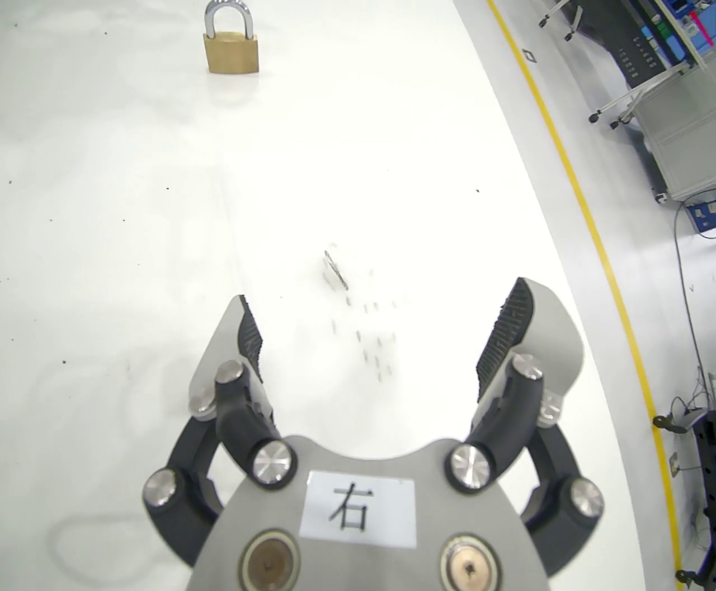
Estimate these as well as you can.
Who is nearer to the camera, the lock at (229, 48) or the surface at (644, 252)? The lock at (229, 48).
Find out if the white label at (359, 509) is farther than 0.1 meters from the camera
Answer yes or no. No.
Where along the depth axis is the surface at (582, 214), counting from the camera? About 1.57 meters.
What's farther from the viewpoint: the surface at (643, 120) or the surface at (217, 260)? The surface at (643, 120).
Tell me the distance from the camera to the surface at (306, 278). About 0.22 meters.
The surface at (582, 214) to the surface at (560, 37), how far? About 1.89 meters.
